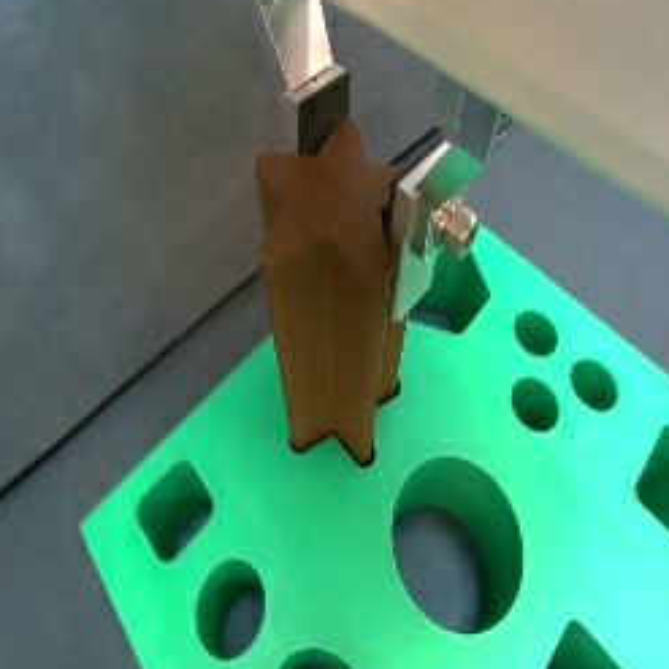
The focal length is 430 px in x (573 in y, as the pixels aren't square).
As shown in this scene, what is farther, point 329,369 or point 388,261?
point 329,369

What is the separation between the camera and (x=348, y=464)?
0.19 meters

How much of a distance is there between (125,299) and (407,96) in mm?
267

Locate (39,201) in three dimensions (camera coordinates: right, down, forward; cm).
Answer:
(-16.2, -5.5, 22.9)

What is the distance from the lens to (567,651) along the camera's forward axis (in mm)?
178

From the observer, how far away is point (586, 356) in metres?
0.21

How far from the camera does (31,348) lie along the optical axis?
23.3 cm

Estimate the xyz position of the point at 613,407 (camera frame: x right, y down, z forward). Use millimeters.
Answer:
(133, 26, 202)

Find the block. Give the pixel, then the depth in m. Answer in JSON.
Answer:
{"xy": [534, 594], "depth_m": 0.166}

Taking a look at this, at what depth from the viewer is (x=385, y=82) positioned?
36.0cm

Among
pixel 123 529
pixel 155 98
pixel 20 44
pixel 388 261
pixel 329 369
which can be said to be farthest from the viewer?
pixel 155 98

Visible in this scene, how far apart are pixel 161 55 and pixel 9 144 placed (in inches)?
3.60

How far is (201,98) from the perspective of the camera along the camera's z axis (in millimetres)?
271

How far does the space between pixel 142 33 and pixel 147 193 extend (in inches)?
2.76

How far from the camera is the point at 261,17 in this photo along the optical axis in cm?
12.0

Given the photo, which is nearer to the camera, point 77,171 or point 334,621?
point 334,621

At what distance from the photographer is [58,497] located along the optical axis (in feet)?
0.77

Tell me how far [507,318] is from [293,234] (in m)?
0.15
